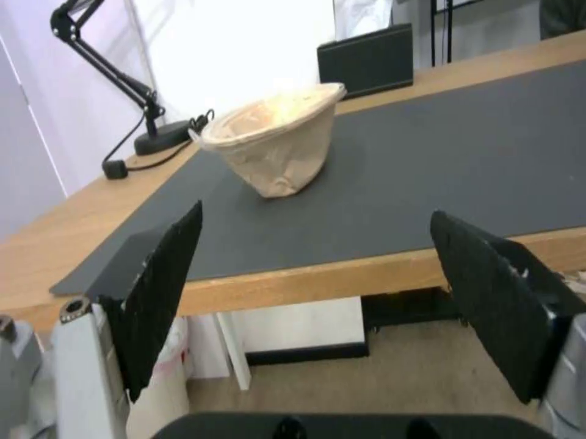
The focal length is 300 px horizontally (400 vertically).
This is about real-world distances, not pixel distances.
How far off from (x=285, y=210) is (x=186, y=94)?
69.0 cm

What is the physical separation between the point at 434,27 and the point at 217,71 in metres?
2.194

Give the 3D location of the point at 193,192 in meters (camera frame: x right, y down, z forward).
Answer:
(-0.133, -0.029, 0.407)

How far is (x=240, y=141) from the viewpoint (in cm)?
26.0

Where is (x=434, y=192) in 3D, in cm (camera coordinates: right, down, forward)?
(13.1, -2.0, 27.1)

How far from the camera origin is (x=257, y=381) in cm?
118.2

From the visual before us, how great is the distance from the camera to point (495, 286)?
8.9cm

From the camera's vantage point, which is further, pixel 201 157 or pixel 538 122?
pixel 201 157

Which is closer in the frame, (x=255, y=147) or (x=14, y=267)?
(x=255, y=147)

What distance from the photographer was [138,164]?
0.630 metres

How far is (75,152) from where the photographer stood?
0.929m

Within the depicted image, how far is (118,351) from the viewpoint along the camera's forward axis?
79 mm

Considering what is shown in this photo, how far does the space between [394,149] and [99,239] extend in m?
0.372

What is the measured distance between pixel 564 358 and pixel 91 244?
0.417m

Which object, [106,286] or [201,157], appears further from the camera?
[201,157]

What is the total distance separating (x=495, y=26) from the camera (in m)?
2.420

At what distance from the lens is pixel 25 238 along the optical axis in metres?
0.428
